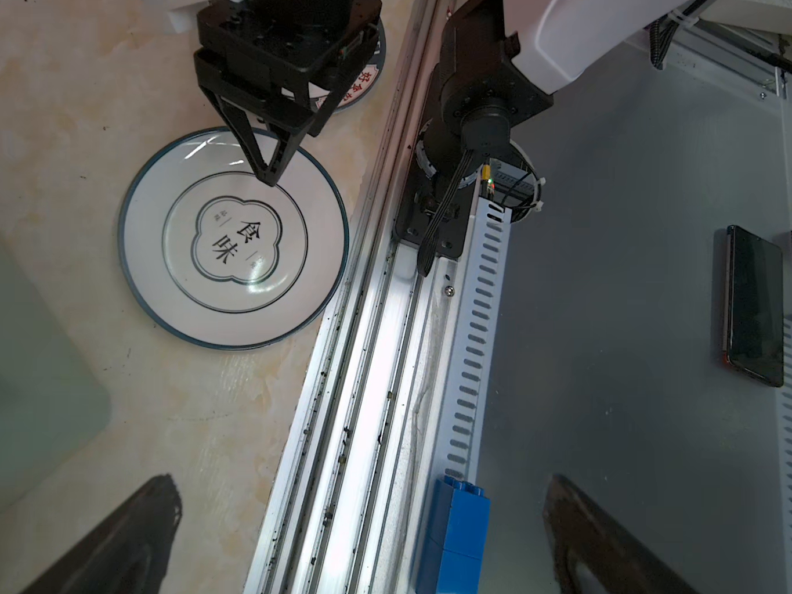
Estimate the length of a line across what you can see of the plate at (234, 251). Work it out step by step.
Physical span ≈ 18.0 cm
Edges: (121, 210), (342, 273)
Span in pixels = sqrt((342 - 121)^2 + (273 - 210)^2) = 230 px
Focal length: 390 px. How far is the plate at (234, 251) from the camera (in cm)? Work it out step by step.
Depth = focal length * physical span / span in pixels = 390 * 18.0 / 230 = 30.5 cm
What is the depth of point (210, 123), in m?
0.356
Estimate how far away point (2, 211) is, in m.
0.300
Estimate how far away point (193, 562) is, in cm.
27.4
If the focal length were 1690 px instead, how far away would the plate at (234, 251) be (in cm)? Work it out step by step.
Depth = focal length * physical span / span in pixels = 1690 * 18.0 / 230 = 132.3 cm
